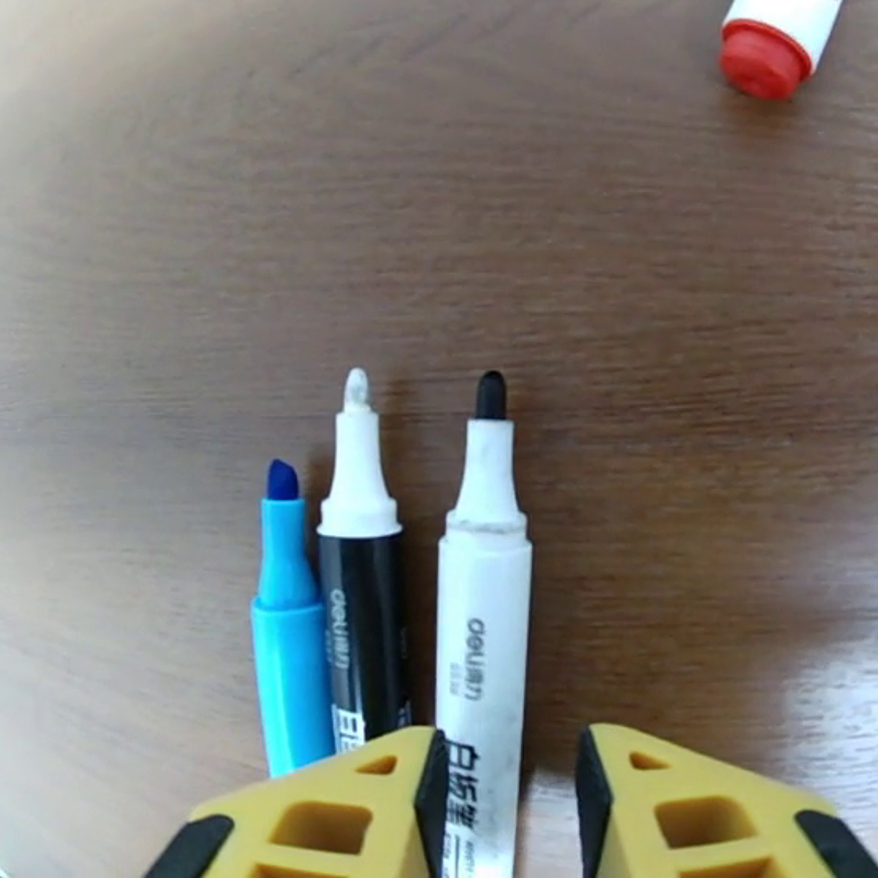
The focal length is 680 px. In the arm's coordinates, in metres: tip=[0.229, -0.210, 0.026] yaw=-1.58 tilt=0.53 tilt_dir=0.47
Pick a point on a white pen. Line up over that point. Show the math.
White pen: at (486, 551)
Spot straight below the gripper: (561, 693)
Error right in the image ≈ -0.009 m
Error up in the image ≈ 0.028 m
Image right, in the arm's axes = (cos(yaw), sin(yaw)) = (cos(-1.58), sin(-1.58)) = (-0.009, -1.000)
Image up, in the arm's axes = (-sin(yaw), cos(yaw)) = (1.000, -0.009)
Move = error right × image right + error up × image up = -0.009 × (-0.009, -1.000) + 0.028 × (1.000, -0.009) = (0.028, 0.009) m
Target = tip + move = (0.229, -0.210) + (0.028, 0.009) = (0.257, -0.201) m
Distance to move = √(0.028² + 0.009²) = 0.029 m
Lined up before the move (within 0.02 m)? 0.029 ≥ 0.02, so no
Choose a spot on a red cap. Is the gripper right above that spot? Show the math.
Red cap: at (764, 65)
Spot straight below the gripper: (561, 693)
Error right in the image ≈ 0.034 m
Error up in the image ≈ 0.101 m
Image right, in the arm's axes = (cos(yaw), sin(yaw)) = (cos(-1.58), sin(-1.58)) = (-0.009, -1.000)
Image up, in the arm's axes = (-sin(yaw), cos(yaw)) = (1.000, -0.009)
Move = error right × image right + error up × image up = 0.034 × (-0.009, -1.000) + 0.101 × (1.000, -0.009) = (0.101, -0.035) m
Target = tip + move = (0.229, -0.210) + (0.101, -0.035) = (0.330, -0.245) m
Distance to move = √(0.101² + (-0.035)²) = 0.107 m
Lined up (within 0.02 m)? 0.107 ≥ 0.02, so no
